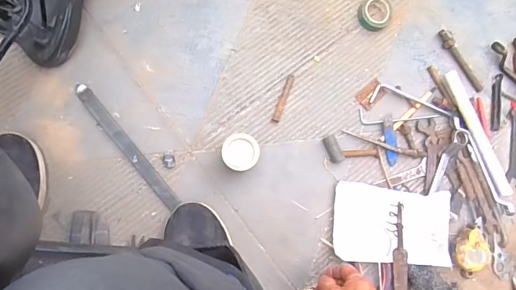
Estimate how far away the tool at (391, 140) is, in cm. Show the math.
Opposite edges: (387, 115), (393, 165)
True size parallel to the image plane ≈ 8.6 cm
Size in the image = √((393 − 387)² + (165 − 115)²) = 50 px
Focal length ≈ 370 px
Depth = focal length × true size / size in the image = 370 × 8.6 / 50 = 63.6 cm
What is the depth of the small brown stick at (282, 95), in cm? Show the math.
Opposite edges: (292, 74), (274, 122)
True size parallel to the image plane ≈ 8.5 cm
Size in the image = √((292 − 274)² + (122 − 74)²) = 51 px
Depth = focal length × true size / size in the image = 370 × 8.5 / 51 = 61.7 cm
